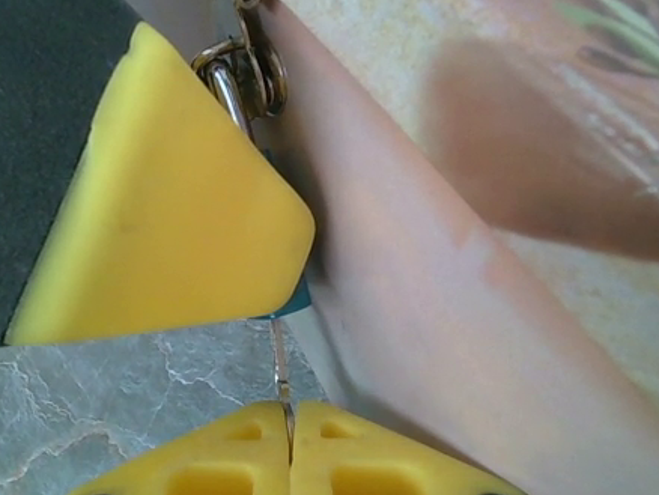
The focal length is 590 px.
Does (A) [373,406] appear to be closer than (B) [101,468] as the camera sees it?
Yes

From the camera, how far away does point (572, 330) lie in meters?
0.06

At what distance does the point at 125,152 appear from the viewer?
56mm

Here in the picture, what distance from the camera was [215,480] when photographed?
7.4 cm

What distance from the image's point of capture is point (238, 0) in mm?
83

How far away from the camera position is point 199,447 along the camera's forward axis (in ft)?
0.25

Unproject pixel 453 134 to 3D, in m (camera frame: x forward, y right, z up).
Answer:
(0.058, 0.012, 0.011)

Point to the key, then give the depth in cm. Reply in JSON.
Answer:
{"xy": [288, 411], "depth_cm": 8.8}

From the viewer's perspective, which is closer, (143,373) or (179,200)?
(179,200)

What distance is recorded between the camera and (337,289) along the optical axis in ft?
0.31

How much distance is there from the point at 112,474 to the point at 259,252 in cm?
3.2

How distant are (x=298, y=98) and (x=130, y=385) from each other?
168 millimetres

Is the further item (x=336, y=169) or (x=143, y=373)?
(x=143, y=373)

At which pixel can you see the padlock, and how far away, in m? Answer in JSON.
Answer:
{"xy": [298, 295], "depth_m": 0.087}

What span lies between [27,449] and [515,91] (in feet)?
0.76

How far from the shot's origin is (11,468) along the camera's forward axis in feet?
0.71

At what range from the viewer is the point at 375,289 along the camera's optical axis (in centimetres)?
8.5

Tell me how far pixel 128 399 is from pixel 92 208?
0.18 meters

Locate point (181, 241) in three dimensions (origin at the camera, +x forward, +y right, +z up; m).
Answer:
(0.064, -0.016, 0.001)
